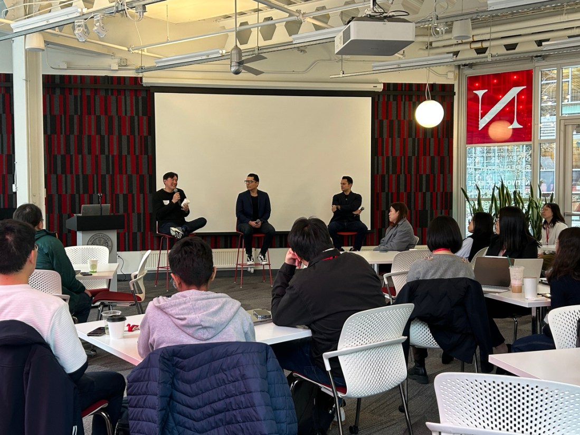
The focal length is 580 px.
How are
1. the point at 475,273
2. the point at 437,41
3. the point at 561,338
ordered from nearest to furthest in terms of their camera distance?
the point at 561,338
the point at 475,273
the point at 437,41

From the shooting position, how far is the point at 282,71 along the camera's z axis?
29.4 feet

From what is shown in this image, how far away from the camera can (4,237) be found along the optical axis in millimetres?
2073

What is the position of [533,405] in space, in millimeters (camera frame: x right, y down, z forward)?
(641, 494, 1514)

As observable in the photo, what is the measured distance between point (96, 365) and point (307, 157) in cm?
530

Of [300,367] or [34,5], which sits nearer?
[300,367]

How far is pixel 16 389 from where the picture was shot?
5.89 ft

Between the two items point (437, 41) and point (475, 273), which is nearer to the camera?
point (475, 273)

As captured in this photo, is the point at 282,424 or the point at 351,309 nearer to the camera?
the point at 282,424

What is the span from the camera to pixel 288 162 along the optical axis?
351 inches

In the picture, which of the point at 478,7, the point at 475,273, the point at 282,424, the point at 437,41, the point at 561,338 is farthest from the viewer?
the point at 437,41

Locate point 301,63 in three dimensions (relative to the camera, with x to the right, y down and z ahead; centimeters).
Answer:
(18, -242, 903)

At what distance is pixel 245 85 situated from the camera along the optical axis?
8782 millimetres

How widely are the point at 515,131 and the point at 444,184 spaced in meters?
1.39

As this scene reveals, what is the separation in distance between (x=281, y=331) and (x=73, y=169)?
22.5 feet

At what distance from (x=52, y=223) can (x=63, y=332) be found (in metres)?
7.13

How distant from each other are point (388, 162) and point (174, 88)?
3565 mm

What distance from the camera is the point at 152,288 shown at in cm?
775

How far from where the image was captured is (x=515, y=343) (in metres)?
3.10

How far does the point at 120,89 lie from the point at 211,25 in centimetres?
169

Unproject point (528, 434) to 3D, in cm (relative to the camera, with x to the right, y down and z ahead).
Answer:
(63, 57, 152)

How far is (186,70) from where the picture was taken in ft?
28.2

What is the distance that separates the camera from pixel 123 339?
2510mm
